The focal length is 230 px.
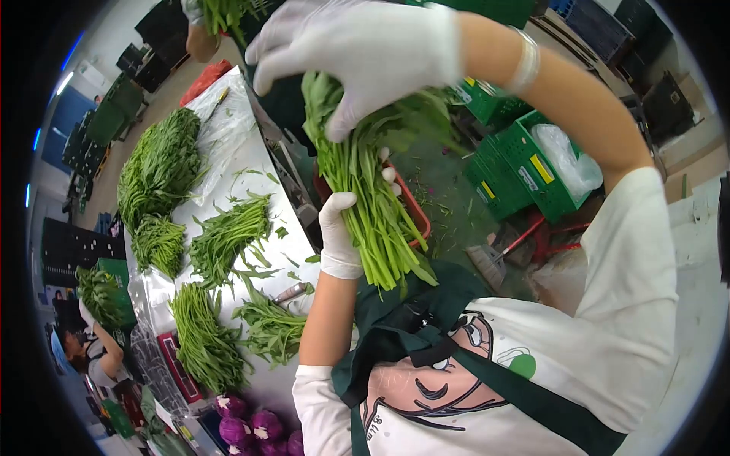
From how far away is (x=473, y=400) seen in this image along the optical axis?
16.6 centimetres

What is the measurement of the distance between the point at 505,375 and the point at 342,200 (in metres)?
0.246

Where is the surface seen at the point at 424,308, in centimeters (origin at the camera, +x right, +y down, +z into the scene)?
(5.5, 9.8, 28.4)

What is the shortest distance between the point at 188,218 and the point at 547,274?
1737 millimetres

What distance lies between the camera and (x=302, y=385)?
0.282 meters

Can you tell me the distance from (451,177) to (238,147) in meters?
1.225

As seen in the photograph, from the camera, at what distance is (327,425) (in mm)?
213

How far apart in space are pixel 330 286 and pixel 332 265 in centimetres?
3.0

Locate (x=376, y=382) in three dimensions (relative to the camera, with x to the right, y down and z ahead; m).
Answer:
(-0.006, 0.179, 0.237)

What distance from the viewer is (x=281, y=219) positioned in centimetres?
62.6

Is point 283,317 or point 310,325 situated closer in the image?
point 310,325

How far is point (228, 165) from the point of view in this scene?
669 millimetres

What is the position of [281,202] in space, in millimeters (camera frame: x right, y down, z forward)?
(-293, -84, 634)

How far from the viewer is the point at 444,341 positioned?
0.772 ft

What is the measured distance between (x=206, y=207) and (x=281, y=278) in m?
0.407

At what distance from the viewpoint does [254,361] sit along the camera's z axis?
0.568 metres

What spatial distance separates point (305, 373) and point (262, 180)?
58.0 centimetres

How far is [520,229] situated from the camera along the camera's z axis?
4.593 ft

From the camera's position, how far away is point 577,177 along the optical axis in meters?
0.599
